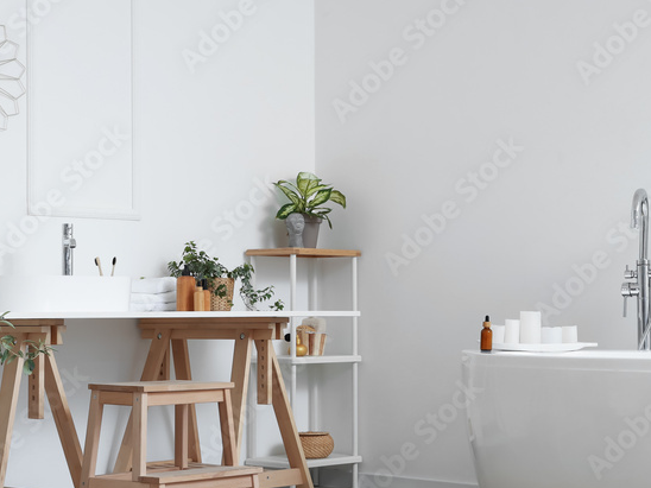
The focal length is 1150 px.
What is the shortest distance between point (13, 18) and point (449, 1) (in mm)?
1752

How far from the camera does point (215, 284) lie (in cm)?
441

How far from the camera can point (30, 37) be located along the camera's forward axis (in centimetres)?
429

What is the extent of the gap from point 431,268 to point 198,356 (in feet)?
3.36

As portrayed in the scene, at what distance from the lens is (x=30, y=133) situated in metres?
4.26

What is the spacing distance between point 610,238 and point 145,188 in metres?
1.81

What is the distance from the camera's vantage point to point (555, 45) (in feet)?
14.4

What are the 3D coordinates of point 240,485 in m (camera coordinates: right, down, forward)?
(-0.25, 0.72, 3.45)

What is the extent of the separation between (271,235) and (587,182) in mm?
1459

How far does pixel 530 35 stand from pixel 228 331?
1.63 metres

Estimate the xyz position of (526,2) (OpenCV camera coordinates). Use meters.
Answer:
(0.78, -0.94, 4.49)

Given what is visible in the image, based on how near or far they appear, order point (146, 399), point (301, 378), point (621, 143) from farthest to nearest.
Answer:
point (301, 378) → point (621, 143) → point (146, 399)

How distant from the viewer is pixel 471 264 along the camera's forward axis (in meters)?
4.61

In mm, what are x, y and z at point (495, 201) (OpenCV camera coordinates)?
(671, -168, 4542)

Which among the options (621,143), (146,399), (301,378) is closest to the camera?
(146,399)

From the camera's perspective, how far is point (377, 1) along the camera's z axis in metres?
5.04

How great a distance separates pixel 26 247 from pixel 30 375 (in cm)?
68

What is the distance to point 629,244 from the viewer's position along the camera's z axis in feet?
13.5

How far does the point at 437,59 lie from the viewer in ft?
15.7

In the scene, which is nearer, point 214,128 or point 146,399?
point 146,399

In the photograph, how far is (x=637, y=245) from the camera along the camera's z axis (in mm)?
4080

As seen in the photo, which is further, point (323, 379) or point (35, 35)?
point (323, 379)

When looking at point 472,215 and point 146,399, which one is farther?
point 472,215
